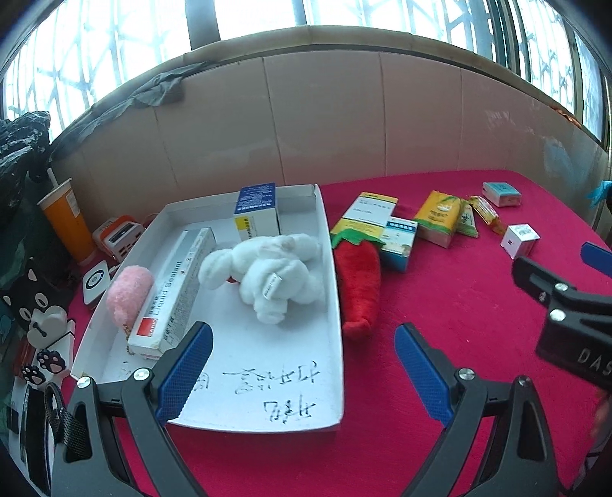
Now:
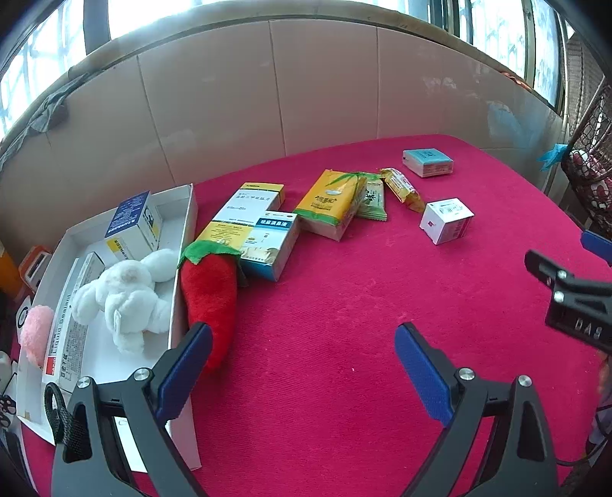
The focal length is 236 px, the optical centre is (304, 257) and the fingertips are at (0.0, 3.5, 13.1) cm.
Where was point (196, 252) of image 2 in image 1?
[353, 235]
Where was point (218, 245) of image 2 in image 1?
[366, 235]
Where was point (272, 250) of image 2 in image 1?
[406, 246]
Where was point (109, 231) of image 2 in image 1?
[239, 209]
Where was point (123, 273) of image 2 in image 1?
[284, 241]
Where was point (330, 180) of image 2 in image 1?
[439, 199]
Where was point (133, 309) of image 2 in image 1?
[293, 274]
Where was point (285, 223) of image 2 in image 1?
[410, 227]
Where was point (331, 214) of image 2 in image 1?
[445, 225]
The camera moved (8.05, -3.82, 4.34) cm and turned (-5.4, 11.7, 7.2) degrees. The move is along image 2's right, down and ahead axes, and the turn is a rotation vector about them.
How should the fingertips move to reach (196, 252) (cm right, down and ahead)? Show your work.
Match in image 1: (353, 235)
Lens distortion: too large to triangulate
Depth by eye ≈ 16.7 cm
Right of the camera ≈ -8.2 cm
Down from the camera ≈ -0.4 cm
Offset = (right, down, depth) − fingertips = (-8.2, -0.4, 16.7) − (0.0, 3.5, 13.1) = (-8.2, -3.9, 3.6) cm
Between the fingers? no
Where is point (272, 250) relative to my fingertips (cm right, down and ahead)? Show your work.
Match in image 1: (406, 246)
Lens distortion: too large to triangulate
Depth by eye ≈ 19.9 cm
Right of the camera = (x − centre x) × depth ÷ focal length = (272 − 304) × 19.9 ÷ 236 = -2.7 cm
Down from the camera = (y − centre y) × depth ÷ focal length = (250 − 257) × 19.9 ÷ 236 = -0.6 cm
Offset = (right, down, depth) − fingertips = (-2.7, -0.6, 19.9) − (0.0, 3.5, 13.1) = (-2.7, -4.1, 6.8) cm
Between the fingers? no
